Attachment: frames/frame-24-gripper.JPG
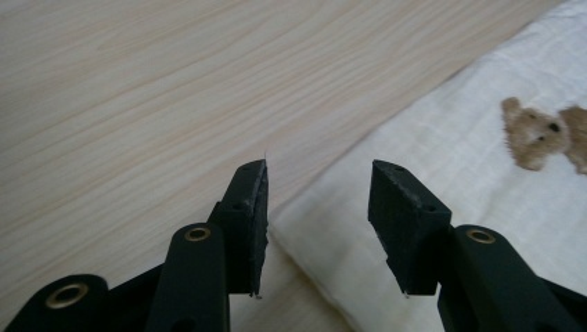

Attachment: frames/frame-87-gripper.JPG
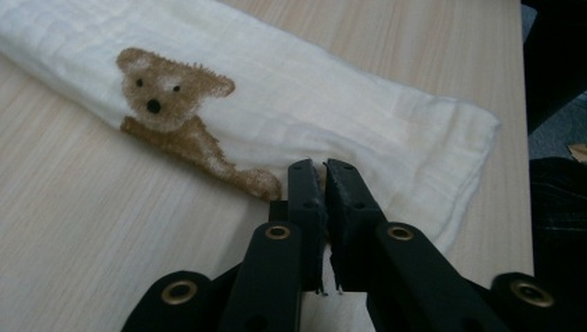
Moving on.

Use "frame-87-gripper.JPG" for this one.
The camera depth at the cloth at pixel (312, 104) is 12.2 centimetres.
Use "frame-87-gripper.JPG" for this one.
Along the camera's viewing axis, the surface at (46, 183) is 10.9 centimetres out.
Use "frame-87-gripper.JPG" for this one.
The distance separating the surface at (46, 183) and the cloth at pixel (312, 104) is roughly 10.4 centimetres.
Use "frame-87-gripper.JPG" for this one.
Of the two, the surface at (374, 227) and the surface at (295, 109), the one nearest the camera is the surface at (374, 227).
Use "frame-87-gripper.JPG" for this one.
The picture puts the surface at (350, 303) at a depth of 10.6 centimetres.
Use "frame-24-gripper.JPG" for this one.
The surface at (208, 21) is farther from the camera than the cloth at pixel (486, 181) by 6.9 centimetres.
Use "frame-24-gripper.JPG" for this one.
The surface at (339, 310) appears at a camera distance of 12.0 centimetres.
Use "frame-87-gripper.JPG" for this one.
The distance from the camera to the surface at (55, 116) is 12.1 centimetres.
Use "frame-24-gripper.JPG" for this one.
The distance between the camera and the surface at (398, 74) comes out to 18.2 centimetres.
